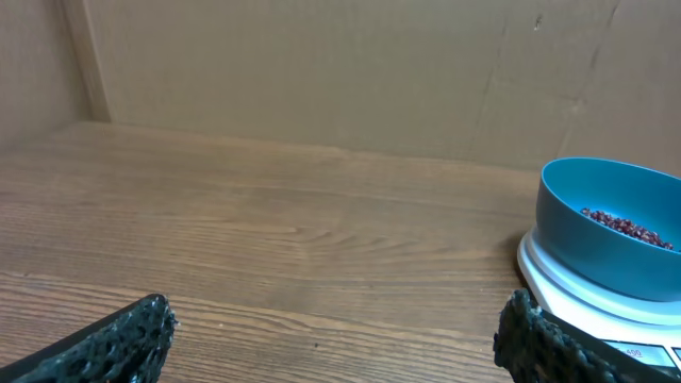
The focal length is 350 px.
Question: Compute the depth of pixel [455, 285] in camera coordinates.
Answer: around 33.7 centimeters

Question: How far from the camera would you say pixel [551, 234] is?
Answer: around 31.1 centimeters

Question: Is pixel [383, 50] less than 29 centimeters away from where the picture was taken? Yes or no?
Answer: no

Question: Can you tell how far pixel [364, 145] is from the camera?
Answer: around 61.4 centimeters

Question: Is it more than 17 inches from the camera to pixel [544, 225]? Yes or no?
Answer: no

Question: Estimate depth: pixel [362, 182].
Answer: around 50.5 centimeters

